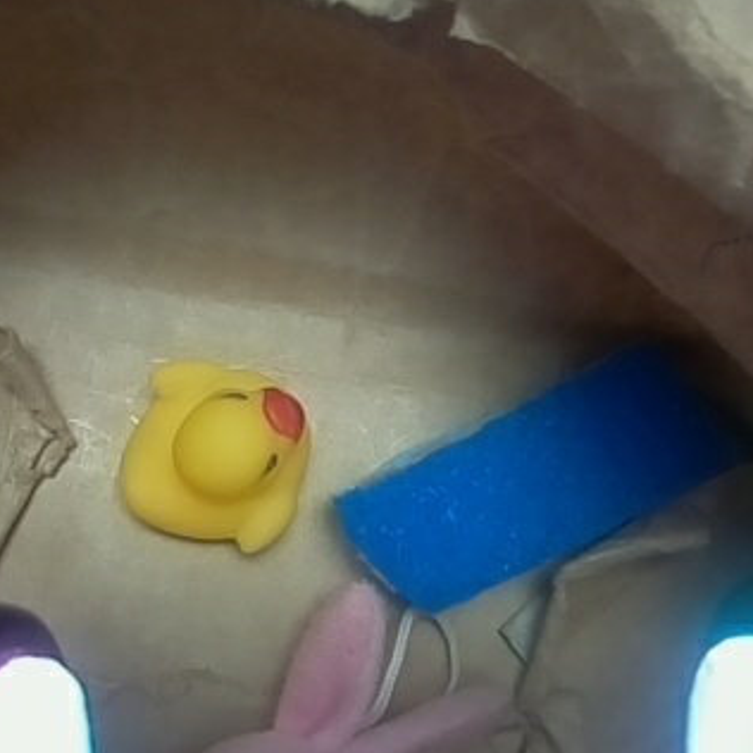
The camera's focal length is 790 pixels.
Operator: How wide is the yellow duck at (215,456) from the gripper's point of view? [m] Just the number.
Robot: 0.030
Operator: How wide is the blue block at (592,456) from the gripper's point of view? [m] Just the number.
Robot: 0.027
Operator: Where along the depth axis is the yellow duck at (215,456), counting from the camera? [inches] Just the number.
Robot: 5.0
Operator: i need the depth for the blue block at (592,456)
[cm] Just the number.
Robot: 14.1
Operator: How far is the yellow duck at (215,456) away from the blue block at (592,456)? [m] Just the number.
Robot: 0.067
